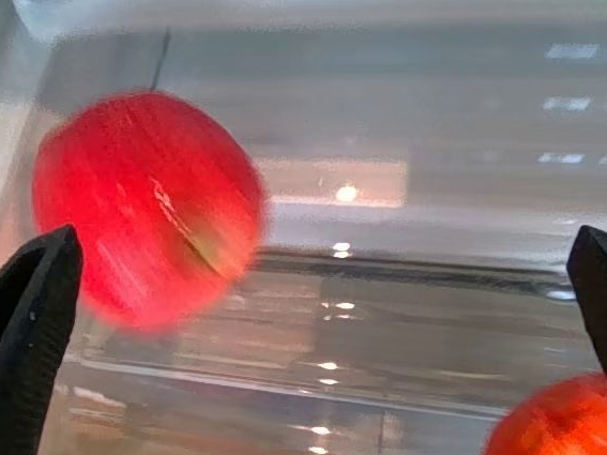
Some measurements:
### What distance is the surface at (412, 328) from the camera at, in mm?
Around 301 mm

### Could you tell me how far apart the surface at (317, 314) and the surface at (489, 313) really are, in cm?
Around 7.5 cm

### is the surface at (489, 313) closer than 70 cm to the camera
Yes

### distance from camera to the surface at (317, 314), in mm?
Around 312 mm

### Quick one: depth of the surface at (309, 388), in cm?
Around 30.0 cm

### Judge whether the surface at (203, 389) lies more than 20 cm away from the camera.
Yes

